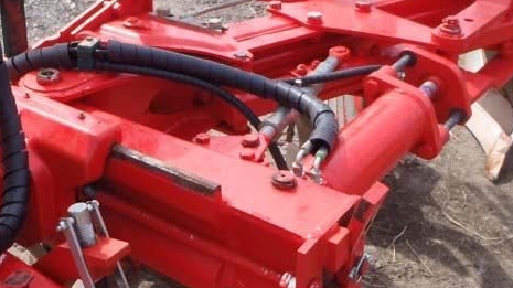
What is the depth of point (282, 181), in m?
1.28
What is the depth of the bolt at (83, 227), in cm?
132.5
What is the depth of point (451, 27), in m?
1.78
